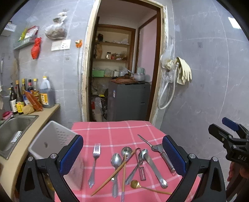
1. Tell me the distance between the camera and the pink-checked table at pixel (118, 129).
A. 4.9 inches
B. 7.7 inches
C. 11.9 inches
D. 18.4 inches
D
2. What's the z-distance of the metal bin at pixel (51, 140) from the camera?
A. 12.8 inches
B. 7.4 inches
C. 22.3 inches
B
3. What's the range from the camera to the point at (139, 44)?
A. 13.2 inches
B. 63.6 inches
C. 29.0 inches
B
